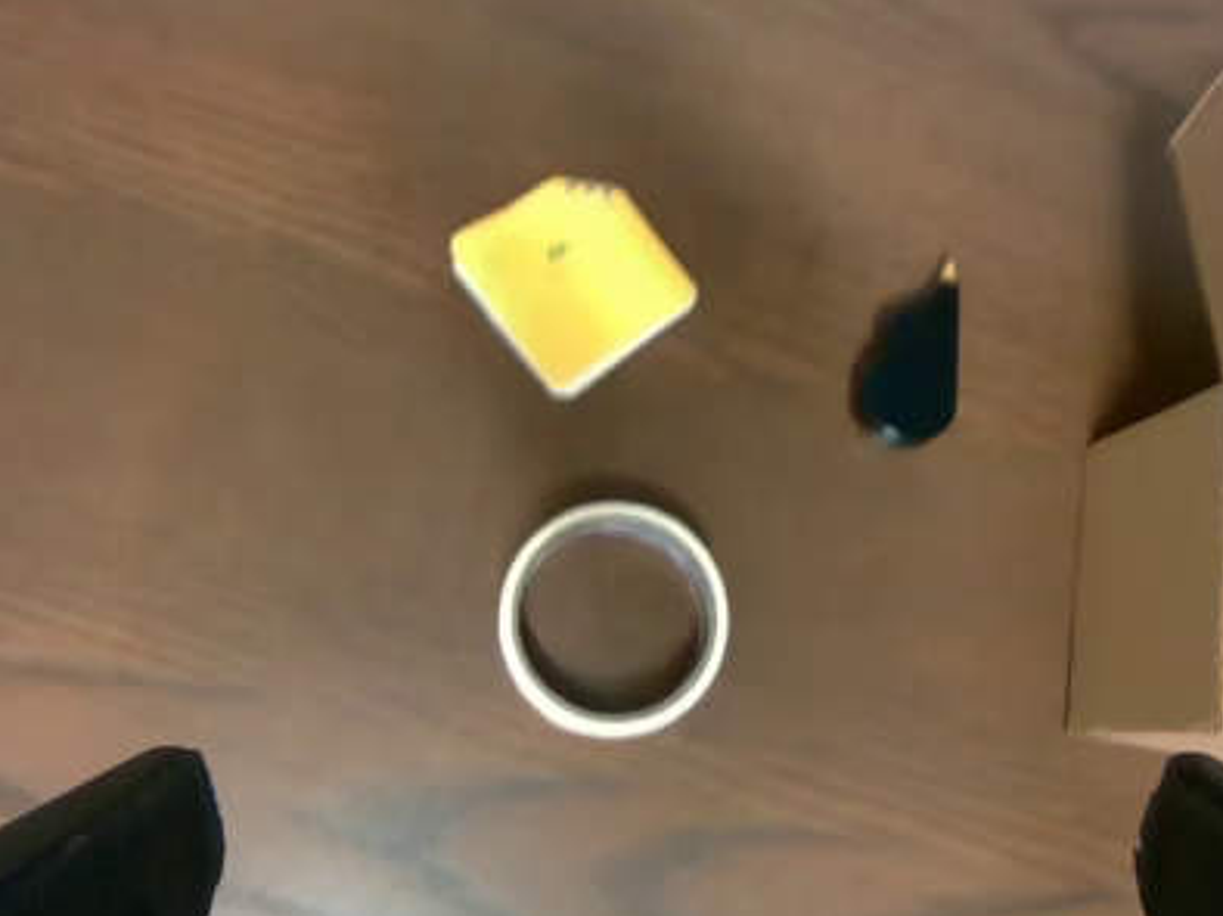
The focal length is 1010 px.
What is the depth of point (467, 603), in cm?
41.2
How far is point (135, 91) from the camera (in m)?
0.443
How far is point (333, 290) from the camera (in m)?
0.435
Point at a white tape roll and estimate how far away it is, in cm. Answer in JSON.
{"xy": [613, 516], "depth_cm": 41.0}
